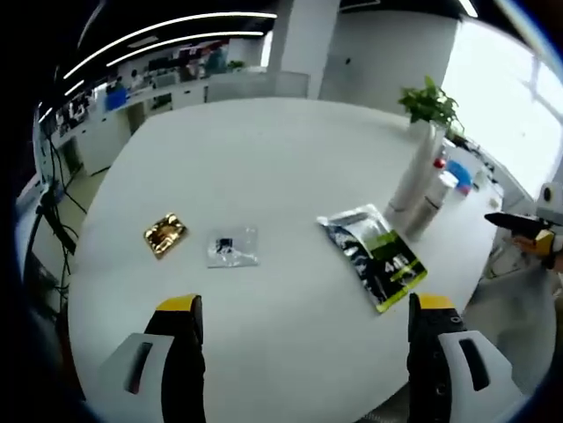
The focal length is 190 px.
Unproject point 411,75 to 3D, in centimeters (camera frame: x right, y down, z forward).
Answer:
(141.6, -180.8, 154.1)

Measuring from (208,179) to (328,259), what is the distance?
25.4cm

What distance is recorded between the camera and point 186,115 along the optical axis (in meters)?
0.58

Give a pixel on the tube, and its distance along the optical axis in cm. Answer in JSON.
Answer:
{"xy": [412, 176], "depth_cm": 23.3}

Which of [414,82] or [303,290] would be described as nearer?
[303,290]

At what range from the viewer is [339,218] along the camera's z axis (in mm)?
284

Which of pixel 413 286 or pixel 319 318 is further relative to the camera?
pixel 413 286

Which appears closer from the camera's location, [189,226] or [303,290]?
[303,290]

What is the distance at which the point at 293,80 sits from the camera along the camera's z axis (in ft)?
4.90

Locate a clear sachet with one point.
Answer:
(232, 247)

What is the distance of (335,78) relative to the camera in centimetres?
249.3

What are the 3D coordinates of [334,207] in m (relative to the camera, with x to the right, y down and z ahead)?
(0.057, -0.016, 0.305)

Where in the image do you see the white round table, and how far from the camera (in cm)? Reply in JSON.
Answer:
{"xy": [263, 150], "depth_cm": 40.9}

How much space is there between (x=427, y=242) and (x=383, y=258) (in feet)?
0.39

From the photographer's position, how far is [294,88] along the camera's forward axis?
155.4 cm

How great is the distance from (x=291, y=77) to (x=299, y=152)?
5.277 feet

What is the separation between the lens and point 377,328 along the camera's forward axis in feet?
0.57

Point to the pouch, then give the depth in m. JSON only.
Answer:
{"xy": [374, 256], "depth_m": 0.241}

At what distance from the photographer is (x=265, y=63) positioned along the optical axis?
11.373 ft

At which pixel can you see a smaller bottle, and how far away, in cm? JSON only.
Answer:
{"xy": [430, 209], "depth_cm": 22.9}

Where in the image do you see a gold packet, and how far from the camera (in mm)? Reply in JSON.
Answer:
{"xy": [164, 234], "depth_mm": 215}

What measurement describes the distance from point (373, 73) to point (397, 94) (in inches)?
20.25

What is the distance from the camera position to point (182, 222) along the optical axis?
236 millimetres
